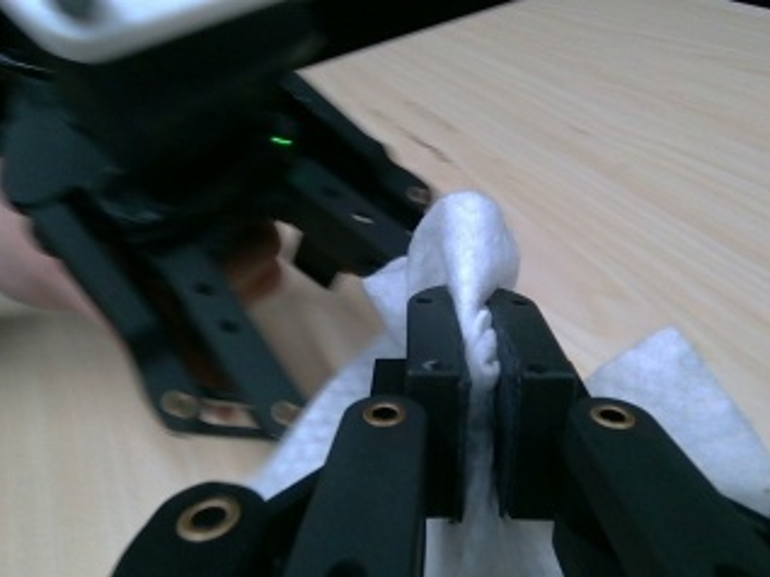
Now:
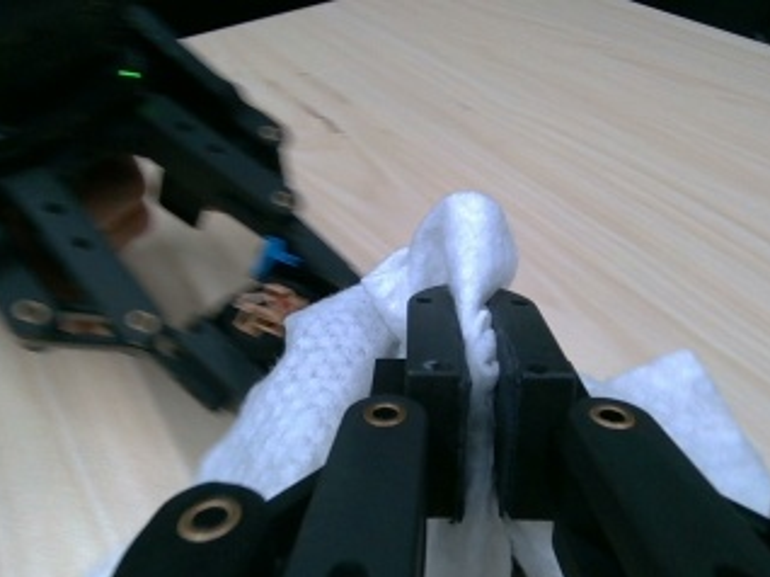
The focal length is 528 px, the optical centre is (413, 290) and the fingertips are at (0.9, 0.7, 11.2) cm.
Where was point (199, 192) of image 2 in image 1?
[339, 258]
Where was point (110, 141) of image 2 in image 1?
[256, 209]
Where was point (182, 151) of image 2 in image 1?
[329, 219]
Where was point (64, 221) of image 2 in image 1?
[213, 303]
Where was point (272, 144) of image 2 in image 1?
[420, 207]
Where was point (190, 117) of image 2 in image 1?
[336, 181]
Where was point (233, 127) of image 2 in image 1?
[380, 189]
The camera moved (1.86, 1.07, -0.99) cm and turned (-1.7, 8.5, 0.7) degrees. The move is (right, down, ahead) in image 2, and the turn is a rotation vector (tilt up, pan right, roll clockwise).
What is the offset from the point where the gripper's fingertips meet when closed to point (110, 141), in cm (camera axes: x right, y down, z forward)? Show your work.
Same point in image 1: (256, 209)
Lens distortion: small
Corrected for the turn = (256, 209) rotated by (1.7, -8.5, -0.7) degrees = (164, 190)
Disparity in x = 164 - 110 = 54 px
Pixels from centre = 164 - 413 = -249 px
Depth = (focal length * move right - pixels from centre * move ahead) / disparity = (528 * 1.86 - (-249) * (-0.99)) / 54 = (982.08 - 246.51) / 54 = 735.57 / 54 = 13.6 cm
Right of the camera = (x - centre x) * depth / focal length = (110 - 413) * 13.6 / 528 = -7.8 cm
Down from the camera = (y - centre y) * depth / focal length = (141 - 290) * 13.6 / 528 = -3.8 cm
Offset = (right, down, depth) - fingertips = (-7.8, -3.8, 13.6) - (0.9, 0.7, 11.2) = (-8.7, -4.5, 2.4) cm
If I closed now, would that point be between the fingertips? no
